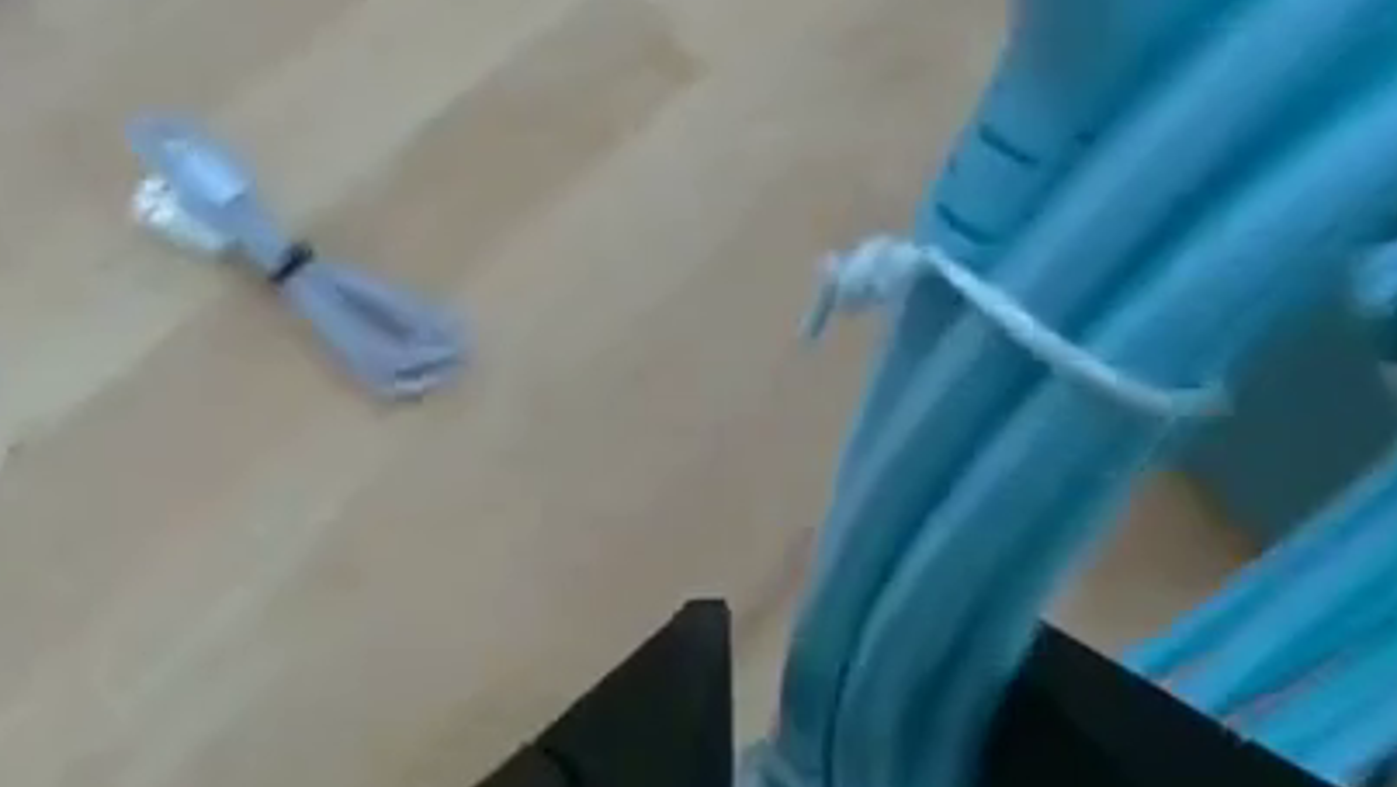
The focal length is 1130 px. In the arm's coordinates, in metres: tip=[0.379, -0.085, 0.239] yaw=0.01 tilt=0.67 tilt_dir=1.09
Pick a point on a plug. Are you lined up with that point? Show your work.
Plug: at (285, 272)
Spot straight below the gripper: (841, 638)
Error right in the image: about -0.067 m
Error up in the image: about 0.123 m
Image right, in the arm's axes = (cos(yaw), sin(yaw)) = (cos(0.01), sin(0.01)) = (1.000, 0.010)
Image up, in the arm's axes = (-sin(yaw), cos(yaw)) = (-0.010, 1.000)
Move = error right * image right + error up * image up = -0.067 * (1.000, 0.010) + 0.123 * (-0.010, 1.000) = (-0.068, 0.122) m
New position = tip + move = (0.379, -0.085) + (-0.068, 0.122) = (0.311, 0.037) m
Distance to move = sqrt((-0.068)^2 + 0.122^2) = 0.140 m
Lined up (within 0.02 m)? 0.140 >= 0.02, so no
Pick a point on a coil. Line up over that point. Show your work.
Coil: at (864, 656)
Spot straight below the gripper: (841, 638)
Error right in the image: about -0.006 m (measured in the arm's xy plane; from this camera angle, the point appears right of the landing spot)
Error up in the image: about -0.002 m
Image right, in the arm's axes = (cos(yaw), sin(yaw)) = (cos(0.01), sin(0.01)) = (1.000, 0.010)
Image up, in the arm's axes = (-sin(yaw), cos(yaw)) = (-0.010, 1.000)
Move = error right * image right + error up * image up = -0.006 * (1.000, 0.010) + (-0.002) * (-0.010, 1.000) = (-0.006, -0.002) m
New position = tip + move = (0.379, -0.085) + (-0.006, -0.002) = (0.373, -0.087) m
Distance to move = sqrt((-0.006)^2 + (-0.002)^2) = 0.006 m
Lined up before the move (within 0.02 m)? 0.006 < 0.02, so yes
